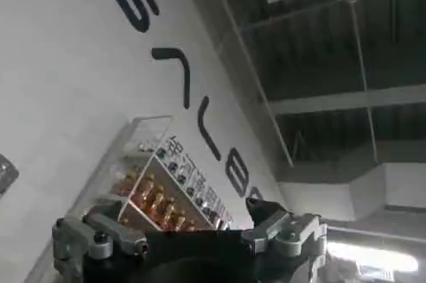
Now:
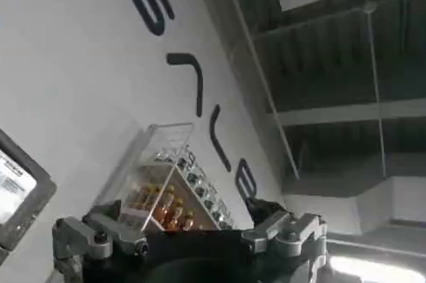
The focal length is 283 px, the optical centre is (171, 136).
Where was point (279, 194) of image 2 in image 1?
[273, 183]
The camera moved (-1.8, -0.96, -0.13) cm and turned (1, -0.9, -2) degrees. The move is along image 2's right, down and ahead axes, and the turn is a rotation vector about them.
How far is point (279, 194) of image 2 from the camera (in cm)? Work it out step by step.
In image 1: (273, 183)
Lens distortion: small
Without the rotation = (273, 183) rotated by (-1, 0.9, 2) degrees = (277, 192)
Parallax in x = 277 - 279 = -2 px, too small to triangulate
Depth by eye: about 361.2 cm
